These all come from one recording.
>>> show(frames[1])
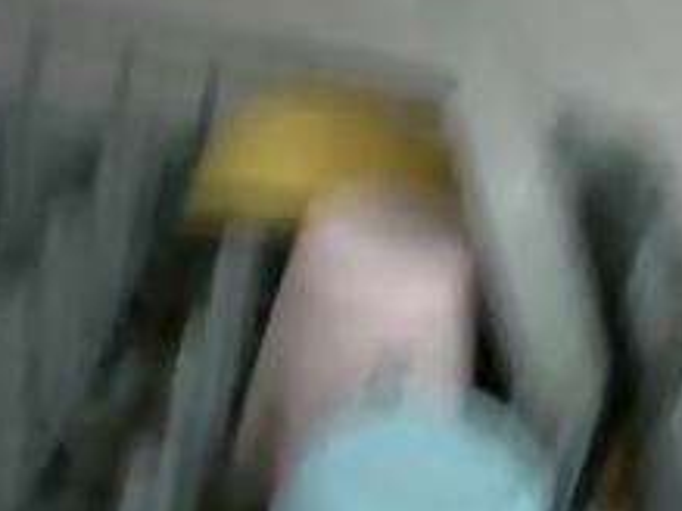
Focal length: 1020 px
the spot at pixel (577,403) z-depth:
34cm
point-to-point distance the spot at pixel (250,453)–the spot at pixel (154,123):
20cm
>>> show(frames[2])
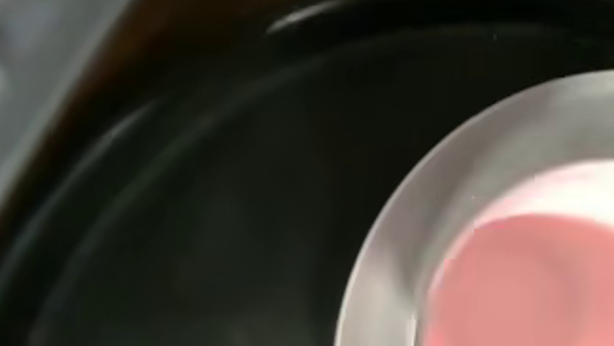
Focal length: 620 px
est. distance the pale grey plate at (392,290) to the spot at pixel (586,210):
7cm
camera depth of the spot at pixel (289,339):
21cm
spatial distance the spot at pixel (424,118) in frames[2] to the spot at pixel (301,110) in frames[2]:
4cm
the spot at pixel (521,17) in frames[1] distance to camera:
59cm
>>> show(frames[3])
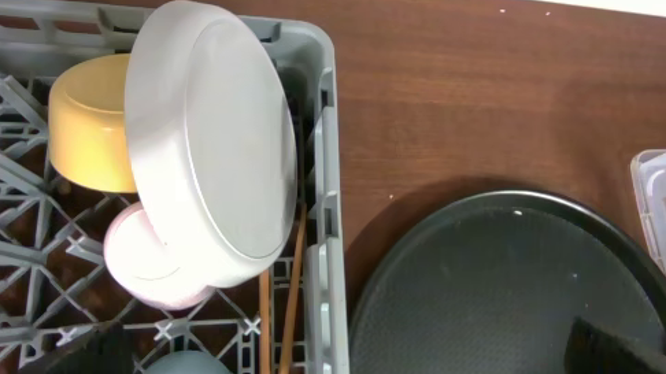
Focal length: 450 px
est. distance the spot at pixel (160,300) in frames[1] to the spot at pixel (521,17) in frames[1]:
28cm
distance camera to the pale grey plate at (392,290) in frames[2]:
20cm
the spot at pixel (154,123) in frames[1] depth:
49cm
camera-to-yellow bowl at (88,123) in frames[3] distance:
28cm
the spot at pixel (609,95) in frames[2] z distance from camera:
20cm
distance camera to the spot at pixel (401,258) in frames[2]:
20cm
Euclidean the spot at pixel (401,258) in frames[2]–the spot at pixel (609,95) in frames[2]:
9cm
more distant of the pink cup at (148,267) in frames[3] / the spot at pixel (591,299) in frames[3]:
The spot at pixel (591,299) in frames[3]
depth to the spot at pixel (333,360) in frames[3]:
28cm
